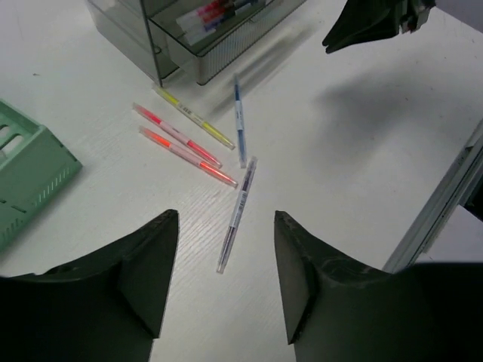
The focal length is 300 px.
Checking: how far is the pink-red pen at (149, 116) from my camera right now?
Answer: 40.9cm.
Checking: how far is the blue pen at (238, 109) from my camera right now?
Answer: 42.3cm.
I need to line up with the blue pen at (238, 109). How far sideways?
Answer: Right: 0.8cm.
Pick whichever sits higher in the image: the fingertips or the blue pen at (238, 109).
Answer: The blue pen at (238, 109).
